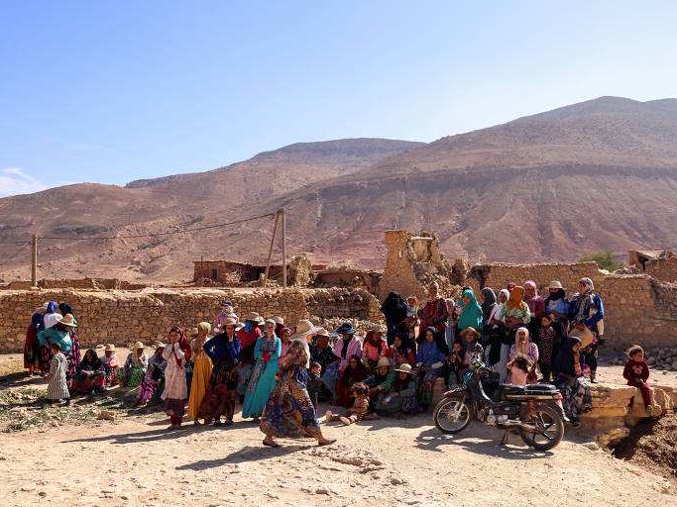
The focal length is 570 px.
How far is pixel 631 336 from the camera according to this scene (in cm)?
1513

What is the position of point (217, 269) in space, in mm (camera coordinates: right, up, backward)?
(-6015, -814, -28307)

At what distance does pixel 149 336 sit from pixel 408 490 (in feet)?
30.3

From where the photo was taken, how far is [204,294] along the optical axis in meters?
13.6

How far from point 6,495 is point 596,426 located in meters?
6.83

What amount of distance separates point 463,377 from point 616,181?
7552 cm

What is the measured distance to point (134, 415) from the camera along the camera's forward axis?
7.98m

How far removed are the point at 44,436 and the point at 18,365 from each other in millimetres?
4103

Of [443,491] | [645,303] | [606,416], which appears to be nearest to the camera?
[443,491]

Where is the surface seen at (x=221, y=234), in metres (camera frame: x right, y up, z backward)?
(-14.15, 2.33, -68.87)

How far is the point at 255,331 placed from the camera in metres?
7.60

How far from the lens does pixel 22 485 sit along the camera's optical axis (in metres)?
4.66

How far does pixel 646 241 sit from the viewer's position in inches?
2357

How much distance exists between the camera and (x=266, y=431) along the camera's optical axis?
6.04 metres

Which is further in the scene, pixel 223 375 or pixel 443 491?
pixel 223 375

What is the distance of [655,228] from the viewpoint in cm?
6267

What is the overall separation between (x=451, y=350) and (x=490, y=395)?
3.69 ft

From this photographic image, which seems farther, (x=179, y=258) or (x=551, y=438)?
(x=179, y=258)

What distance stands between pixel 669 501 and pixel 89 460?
5677 mm

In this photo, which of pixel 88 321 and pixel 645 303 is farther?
pixel 645 303

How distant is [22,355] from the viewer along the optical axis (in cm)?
1118

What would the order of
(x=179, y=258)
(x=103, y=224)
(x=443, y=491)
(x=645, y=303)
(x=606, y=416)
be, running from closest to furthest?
(x=443, y=491) → (x=606, y=416) → (x=645, y=303) → (x=179, y=258) → (x=103, y=224)

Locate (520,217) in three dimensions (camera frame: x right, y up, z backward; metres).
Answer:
(20.35, 4.04, -64.61)
